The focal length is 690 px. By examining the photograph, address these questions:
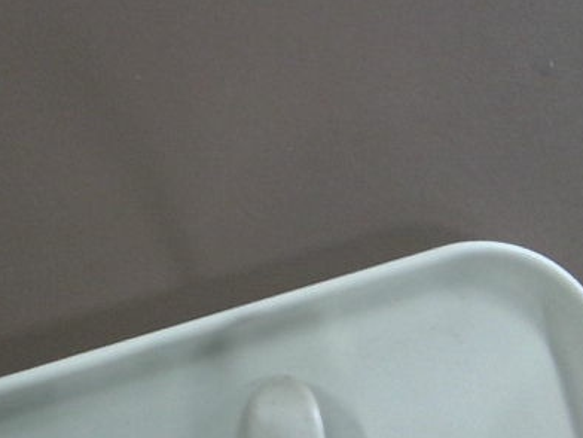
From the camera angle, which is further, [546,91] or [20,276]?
[546,91]

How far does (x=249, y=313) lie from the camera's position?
16.8cm

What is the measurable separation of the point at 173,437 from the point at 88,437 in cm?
2.0

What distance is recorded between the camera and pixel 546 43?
0.608 ft

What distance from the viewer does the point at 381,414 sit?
174mm

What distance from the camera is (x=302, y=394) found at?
0.17 metres

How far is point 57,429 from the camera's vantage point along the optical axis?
163 mm

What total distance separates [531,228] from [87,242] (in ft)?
0.37

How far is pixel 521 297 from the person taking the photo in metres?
0.18

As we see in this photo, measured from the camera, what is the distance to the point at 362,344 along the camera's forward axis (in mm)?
174

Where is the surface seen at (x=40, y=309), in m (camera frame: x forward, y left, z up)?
(0.165, 0.061, -0.022)

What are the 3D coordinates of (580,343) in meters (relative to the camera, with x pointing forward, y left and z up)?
(0.179, -0.072, -0.031)

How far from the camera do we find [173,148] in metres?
0.17

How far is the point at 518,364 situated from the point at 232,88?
0.10m

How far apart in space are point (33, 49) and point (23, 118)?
1.7cm

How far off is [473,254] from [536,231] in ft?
0.08

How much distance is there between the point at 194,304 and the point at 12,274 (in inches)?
1.75

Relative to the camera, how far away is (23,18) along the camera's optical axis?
16.5 centimetres

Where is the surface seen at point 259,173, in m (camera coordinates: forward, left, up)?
(0.174, 0.008, 0.011)
